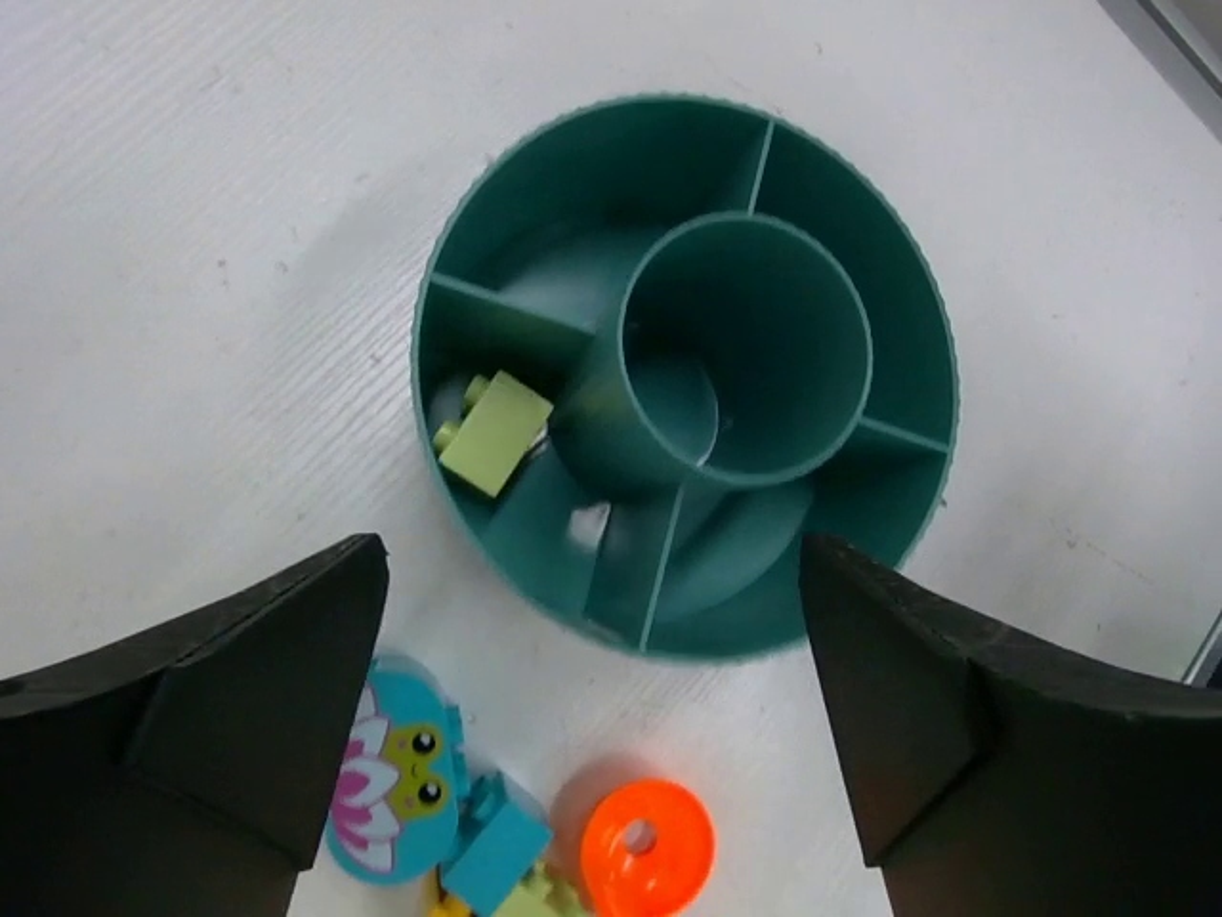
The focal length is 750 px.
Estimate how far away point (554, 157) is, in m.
0.198
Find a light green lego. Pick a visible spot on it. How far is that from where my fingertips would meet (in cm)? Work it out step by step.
Where the fingertips would meet: at (587, 550), depth ≈ 14.9 cm
Light green lego: at (482, 449), depth ≈ 21.3 cm
Forward = object depth − fingertip depth = 21.3 − 14.9 = 6.4 cm
Right of the fingertips ≈ -3.2 cm
Down from the fingertips ≈ -2.2 cm
Straight-line distance = √(forward² + right² + down²) = √(6.4² + (-3.2)² + (-2.2)²) = 7.5 cm
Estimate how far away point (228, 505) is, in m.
0.246
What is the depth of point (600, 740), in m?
0.269
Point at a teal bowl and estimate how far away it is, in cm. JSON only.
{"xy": [718, 444], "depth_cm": 26.6}
